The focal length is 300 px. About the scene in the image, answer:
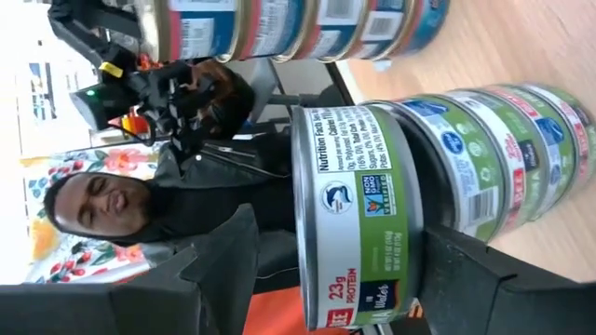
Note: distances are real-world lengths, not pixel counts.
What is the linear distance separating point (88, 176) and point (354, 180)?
81.9 cm

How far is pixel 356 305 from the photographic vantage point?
3.66 inches

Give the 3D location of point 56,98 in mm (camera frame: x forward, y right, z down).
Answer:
(3781, -3087, -898)

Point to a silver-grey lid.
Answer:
(302, 214)

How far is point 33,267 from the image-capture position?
1.579m

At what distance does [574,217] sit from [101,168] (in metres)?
2.193

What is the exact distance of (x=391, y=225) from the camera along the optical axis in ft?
0.291

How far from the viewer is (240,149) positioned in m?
0.851

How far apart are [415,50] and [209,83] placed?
42.0 centimetres

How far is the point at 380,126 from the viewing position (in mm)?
103

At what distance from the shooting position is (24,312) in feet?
0.120

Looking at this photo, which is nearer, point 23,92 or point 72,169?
point 72,169

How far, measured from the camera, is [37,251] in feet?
5.288

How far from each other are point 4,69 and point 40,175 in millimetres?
2883

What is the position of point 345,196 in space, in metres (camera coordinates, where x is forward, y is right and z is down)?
(0.089, 0.013, 0.008)

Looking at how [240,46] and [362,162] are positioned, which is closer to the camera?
[362,162]

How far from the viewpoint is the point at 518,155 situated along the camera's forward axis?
12.9 cm
